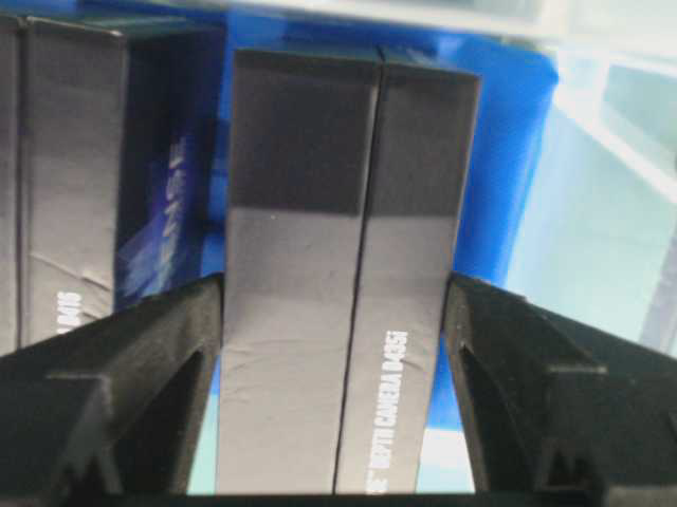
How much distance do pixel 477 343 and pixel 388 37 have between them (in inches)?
3.60

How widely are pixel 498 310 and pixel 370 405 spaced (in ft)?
0.158

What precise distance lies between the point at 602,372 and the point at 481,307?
0.116 ft

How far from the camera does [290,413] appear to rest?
15.9 centimetres

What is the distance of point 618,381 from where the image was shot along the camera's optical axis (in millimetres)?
91

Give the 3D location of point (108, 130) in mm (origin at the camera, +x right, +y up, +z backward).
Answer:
(-49, 29, -149)

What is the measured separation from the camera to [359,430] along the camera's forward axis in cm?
16.1

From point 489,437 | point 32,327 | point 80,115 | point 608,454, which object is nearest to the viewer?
point 608,454

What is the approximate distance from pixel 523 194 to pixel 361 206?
0.253 feet

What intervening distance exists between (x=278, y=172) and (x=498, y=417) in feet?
0.205

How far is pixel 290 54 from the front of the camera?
0.128 metres

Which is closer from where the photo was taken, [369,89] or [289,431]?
[369,89]

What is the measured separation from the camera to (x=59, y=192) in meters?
0.155

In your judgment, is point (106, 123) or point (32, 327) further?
point (32, 327)

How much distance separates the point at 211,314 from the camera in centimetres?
15.0

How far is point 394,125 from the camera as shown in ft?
0.436

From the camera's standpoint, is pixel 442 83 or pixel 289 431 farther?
pixel 289 431

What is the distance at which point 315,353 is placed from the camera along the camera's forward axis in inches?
6.03

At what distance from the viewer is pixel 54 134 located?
5.90 inches

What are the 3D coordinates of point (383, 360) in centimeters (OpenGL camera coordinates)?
(1.1, -2.2, -15.4)

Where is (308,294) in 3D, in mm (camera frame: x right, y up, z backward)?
(-6, -7, -147)

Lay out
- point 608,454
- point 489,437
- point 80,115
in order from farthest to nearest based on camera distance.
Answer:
point 80,115 → point 489,437 → point 608,454

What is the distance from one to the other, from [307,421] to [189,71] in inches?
3.97
